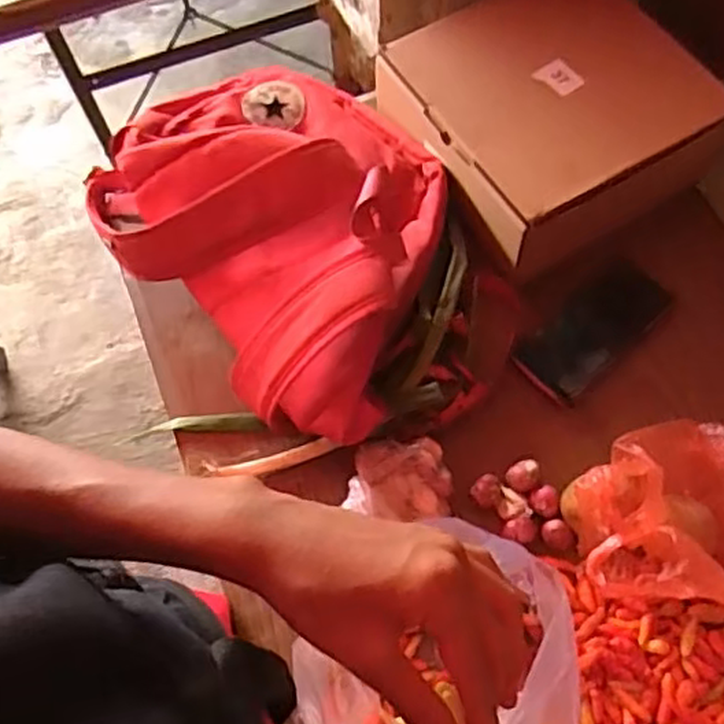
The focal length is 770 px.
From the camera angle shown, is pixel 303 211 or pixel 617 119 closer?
pixel 303 211

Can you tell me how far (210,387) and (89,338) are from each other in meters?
0.928

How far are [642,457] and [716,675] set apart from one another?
0.594ft

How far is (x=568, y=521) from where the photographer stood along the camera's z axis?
650 mm

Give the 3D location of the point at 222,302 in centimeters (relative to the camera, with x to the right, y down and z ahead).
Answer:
(-13.1, -5.5, 72.4)

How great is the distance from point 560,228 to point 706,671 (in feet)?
1.303

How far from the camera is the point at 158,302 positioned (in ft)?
2.598

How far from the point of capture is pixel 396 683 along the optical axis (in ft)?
1.026

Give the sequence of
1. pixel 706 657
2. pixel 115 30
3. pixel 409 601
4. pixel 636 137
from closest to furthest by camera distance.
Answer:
pixel 409 601 → pixel 706 657 → pixel 636 137 → pixel 115 30

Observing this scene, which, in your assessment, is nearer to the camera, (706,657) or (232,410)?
(706,657)

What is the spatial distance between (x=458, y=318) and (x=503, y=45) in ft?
0.949

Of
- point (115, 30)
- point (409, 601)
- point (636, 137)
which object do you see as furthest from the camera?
point (115, 30)

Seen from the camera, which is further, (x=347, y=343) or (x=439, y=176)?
(x=439, y=176)

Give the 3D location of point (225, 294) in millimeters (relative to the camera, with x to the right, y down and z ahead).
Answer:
(-128, -63, 722)

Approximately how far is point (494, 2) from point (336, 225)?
31.0cm

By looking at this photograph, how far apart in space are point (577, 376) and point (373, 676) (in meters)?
0.486

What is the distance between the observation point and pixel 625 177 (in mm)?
717

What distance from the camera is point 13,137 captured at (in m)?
1.849

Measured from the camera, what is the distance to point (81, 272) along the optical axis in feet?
5.394

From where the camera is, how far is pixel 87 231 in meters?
1.674

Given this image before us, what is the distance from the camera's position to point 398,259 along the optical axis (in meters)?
0.638

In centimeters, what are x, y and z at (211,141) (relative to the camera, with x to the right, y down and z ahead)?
(-13.9, -20.4, 72.0)

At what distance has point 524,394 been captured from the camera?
29.13 inches
